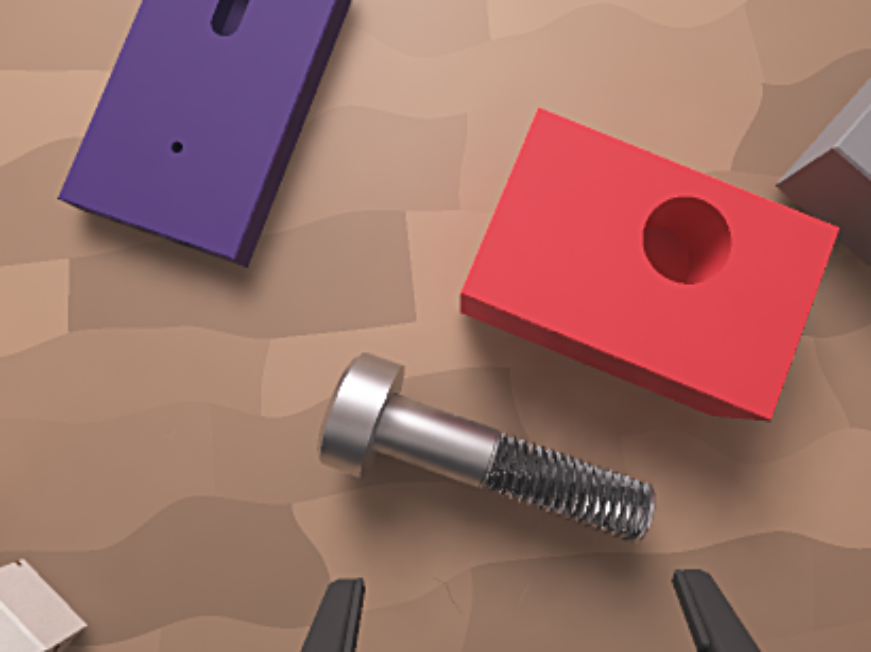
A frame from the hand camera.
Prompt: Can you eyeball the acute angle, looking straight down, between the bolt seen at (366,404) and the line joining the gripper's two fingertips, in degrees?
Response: Approx. 21°.

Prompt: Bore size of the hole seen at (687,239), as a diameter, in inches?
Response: Approx. 1.1 inches.

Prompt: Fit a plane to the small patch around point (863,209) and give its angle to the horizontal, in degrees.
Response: Approx. 90°.

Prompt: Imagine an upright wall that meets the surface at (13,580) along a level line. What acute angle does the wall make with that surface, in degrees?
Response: Approx. 0°.

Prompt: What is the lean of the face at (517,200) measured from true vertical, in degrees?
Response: Approx. 90°.

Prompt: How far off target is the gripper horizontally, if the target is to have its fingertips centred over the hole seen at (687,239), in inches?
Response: Approx. 4.1 inches.

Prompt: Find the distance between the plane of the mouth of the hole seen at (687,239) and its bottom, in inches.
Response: Approx. 1.1 inches.

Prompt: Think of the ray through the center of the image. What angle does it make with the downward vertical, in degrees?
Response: Approx. 8°.

